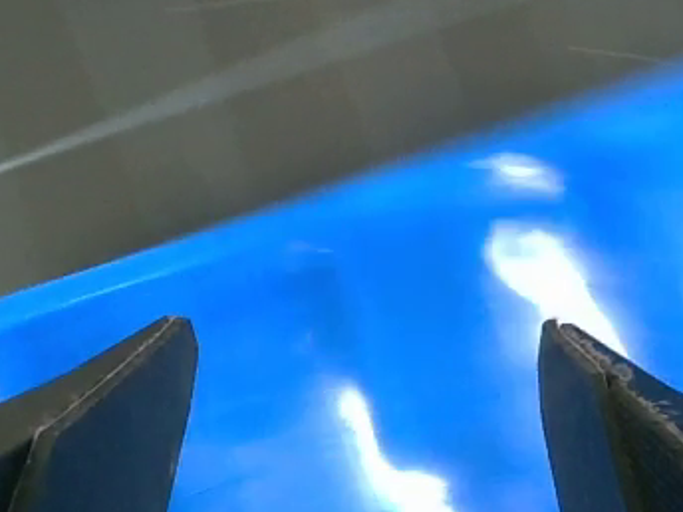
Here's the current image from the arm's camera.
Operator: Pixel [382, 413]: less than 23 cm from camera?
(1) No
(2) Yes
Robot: 1
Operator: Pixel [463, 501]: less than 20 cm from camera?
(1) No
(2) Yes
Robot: 1
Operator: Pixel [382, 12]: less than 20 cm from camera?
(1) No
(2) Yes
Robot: 1
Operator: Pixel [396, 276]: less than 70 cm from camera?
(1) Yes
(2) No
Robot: 1
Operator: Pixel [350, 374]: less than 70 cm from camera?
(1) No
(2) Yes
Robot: 2
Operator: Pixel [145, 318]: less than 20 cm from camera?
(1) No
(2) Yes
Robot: 1
